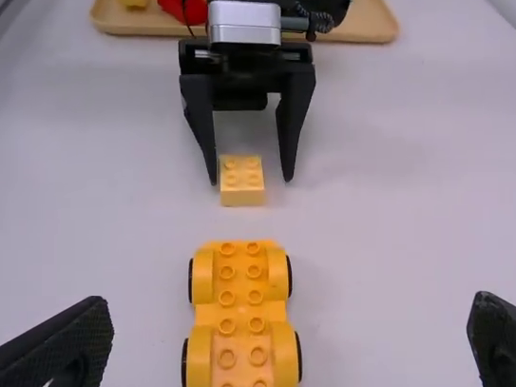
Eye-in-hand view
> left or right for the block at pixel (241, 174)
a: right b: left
b: left
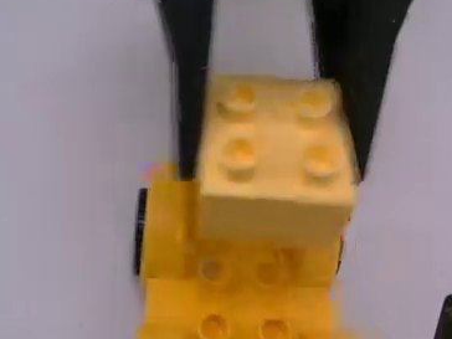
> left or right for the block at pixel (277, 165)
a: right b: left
a: right
